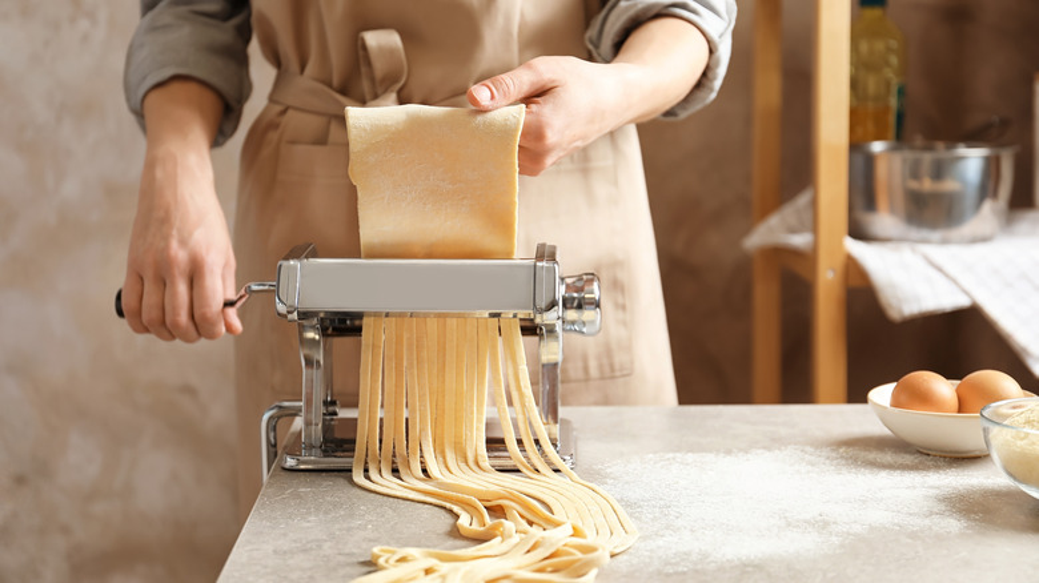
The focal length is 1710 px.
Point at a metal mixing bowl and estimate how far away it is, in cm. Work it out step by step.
Pixel: (929, 191)
Edge pixels: (849, 193), (1010, 188)
Size in pixels = √((1010 − 849)² + (193 − 188)²) = 161 px
True size ≈ 19.6 cm
Depth = focal length × true size ÷ size in pixels = 1710 × 19.6 ÷ 161 = 208.2 cm
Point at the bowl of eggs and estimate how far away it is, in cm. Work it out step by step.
Pixel: (942, 410)
Edge pixels: (877, 415), (1034, 395)
Size in pixels = √((1034 − 877)² + (415 − 395)²) = 158 px
True size ≈ 12.4 cm
Depth = focal length × true size ÷ size in pixels = 1710 × 12.4 ÷ 158 = 134.2 cm
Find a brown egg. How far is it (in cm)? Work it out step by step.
Pixel: (925, 393)
Edge pixels: (893, 389), (955, 397)
Size in pixels = √((955 − 893)² + (397 − 389)²) = 63 px
True size ≈ 5.0 cm
Depth = focal length × true size ÷ size in pixels = 1710 × 5.0 ÷ 63 = 135.7 cm
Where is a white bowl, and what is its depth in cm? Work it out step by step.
Pixel: (930, 427)
Edge pixels: (867, 399), (987, 449)
Size in pixels = √((987 − 867)² + (449 − 399)²) = 130 px
True size ≈ 10.0 cm
Depth = focal length × true size ÷ size in pixels = 1710 × 10.0 ÷ 130 = 131.5 cm
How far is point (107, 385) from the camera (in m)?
2.450
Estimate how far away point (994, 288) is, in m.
1.975
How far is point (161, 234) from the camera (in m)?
1.451
